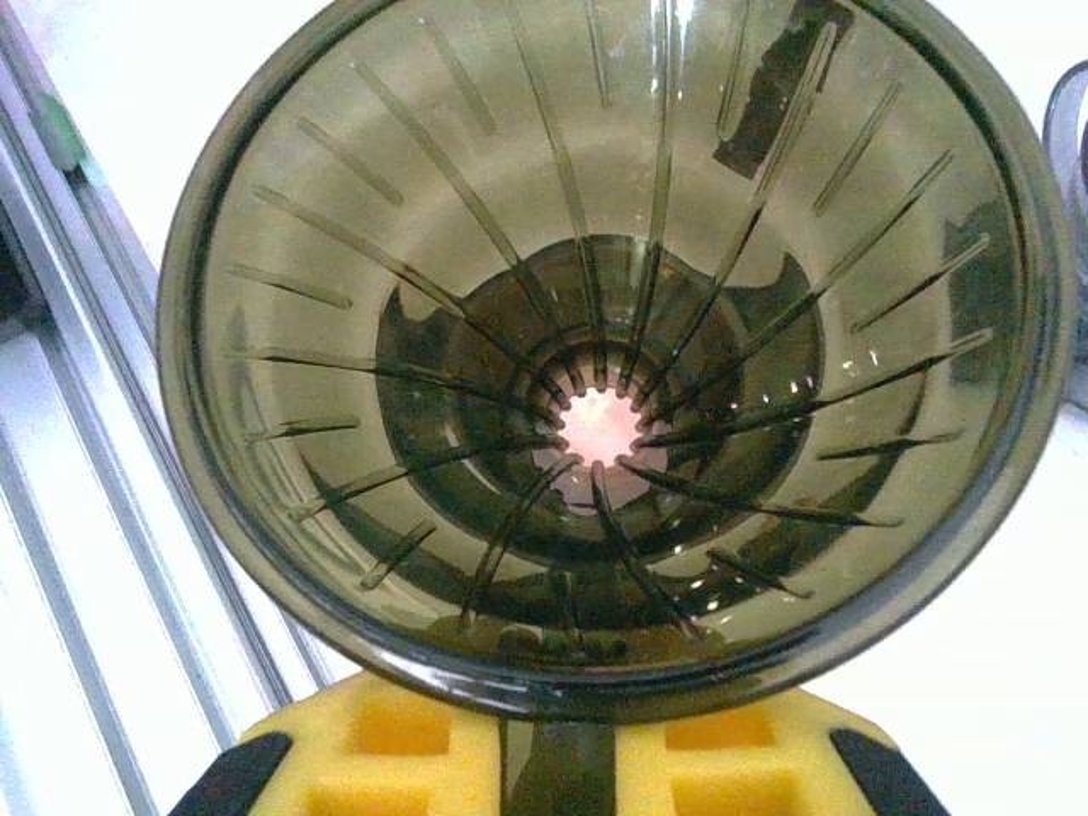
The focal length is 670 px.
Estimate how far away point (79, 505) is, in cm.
23.4
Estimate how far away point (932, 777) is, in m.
0.220
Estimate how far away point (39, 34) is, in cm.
29.9
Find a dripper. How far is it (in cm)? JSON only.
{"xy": [611, 339], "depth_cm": 16.6}
